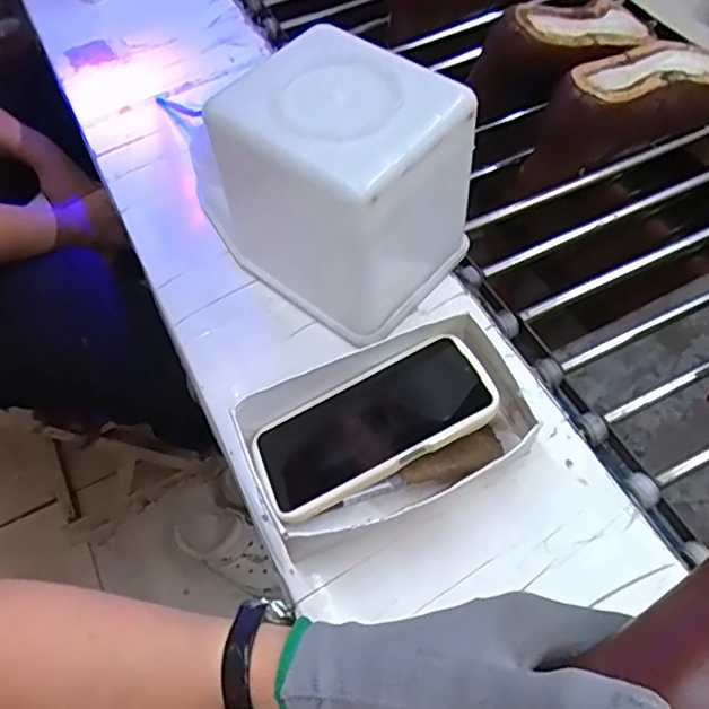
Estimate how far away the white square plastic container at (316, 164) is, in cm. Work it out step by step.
Edge pixels: (209, 98), (450, 271)
Physical size ≈ 22.7 cm
Size in the image = √((450 − 209)² + (271 − 98)²) = 297 px
Focal length ≈ 650 px
Depth = focal length × physical size / size in the image = 650 × 22.7 / 297 = 49.7 cm
